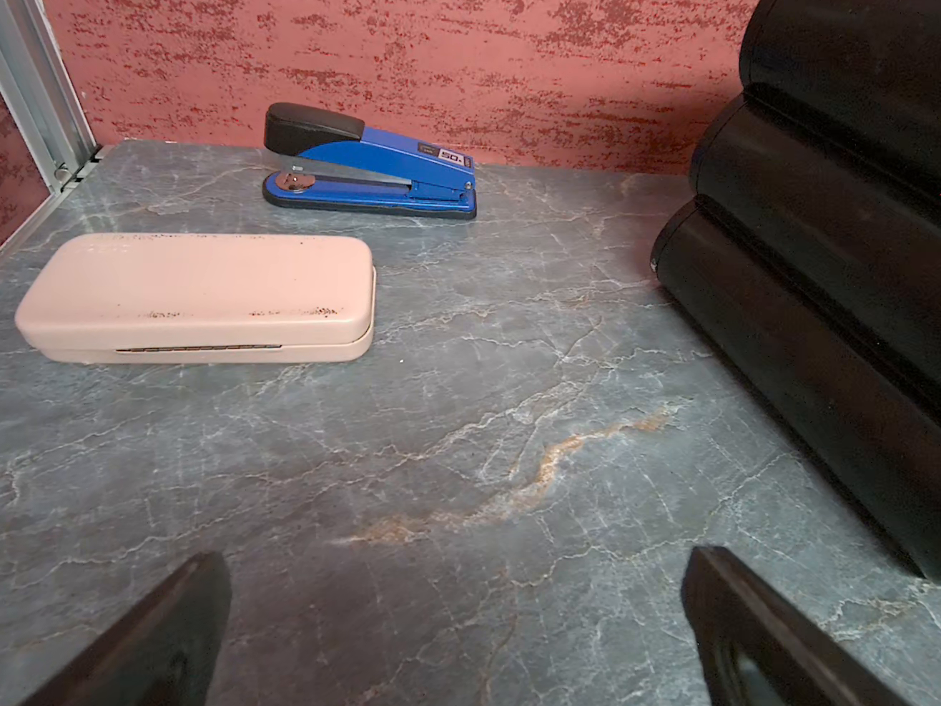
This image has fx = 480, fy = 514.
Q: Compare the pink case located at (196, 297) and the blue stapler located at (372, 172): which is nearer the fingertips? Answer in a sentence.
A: The pink case is the closer one.
